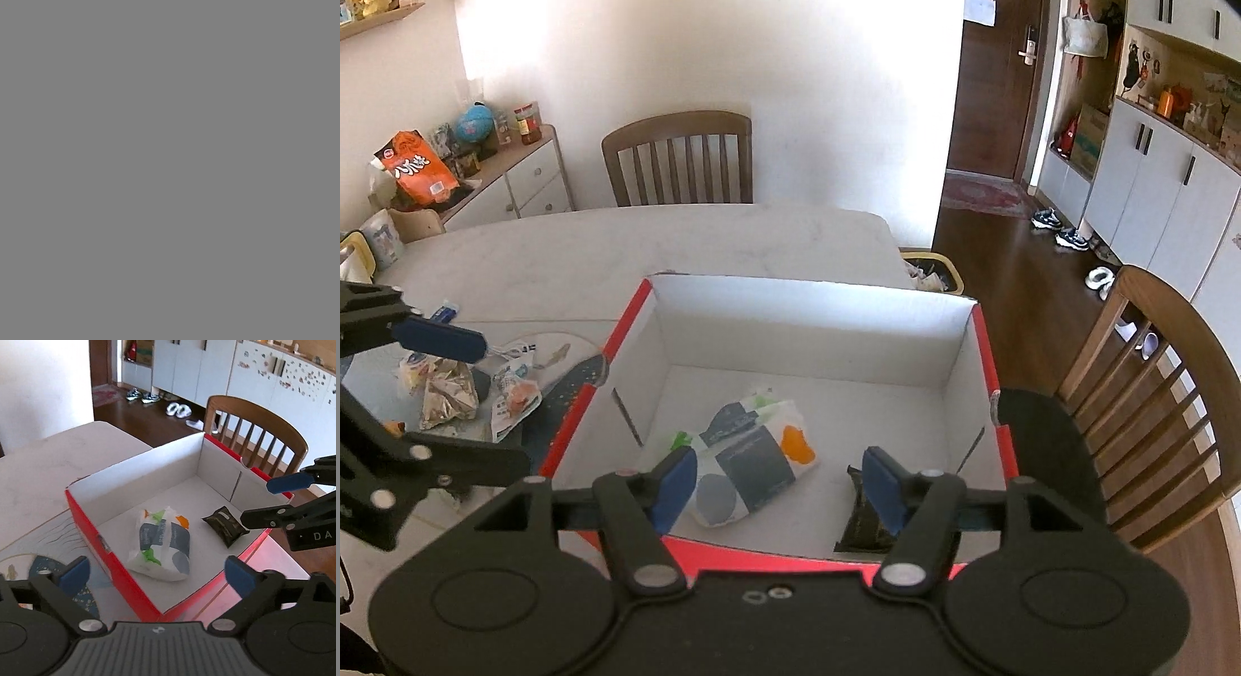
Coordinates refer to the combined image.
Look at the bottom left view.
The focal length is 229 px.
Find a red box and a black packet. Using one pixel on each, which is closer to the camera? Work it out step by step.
Red box: at (111, 557), depth ≈ 23.4 cm
Black packet: at (224, 525), depth ≈ 36.5 cm
Comparison: 23.4 < 36.5
Answer: red box
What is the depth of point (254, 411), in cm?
76.5
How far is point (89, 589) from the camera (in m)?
0.308
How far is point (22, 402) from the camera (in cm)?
94.3
